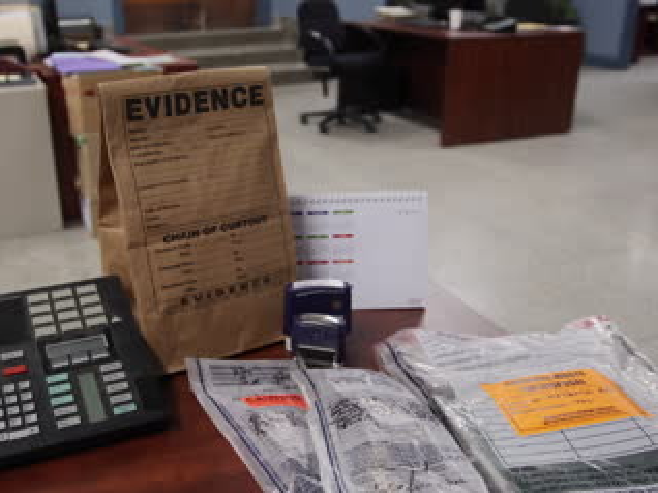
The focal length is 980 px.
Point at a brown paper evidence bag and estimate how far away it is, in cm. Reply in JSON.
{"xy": [197, 210], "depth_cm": 152.9}
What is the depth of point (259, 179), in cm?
156.8
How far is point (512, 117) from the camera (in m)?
5.524
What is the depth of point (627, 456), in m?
1.341
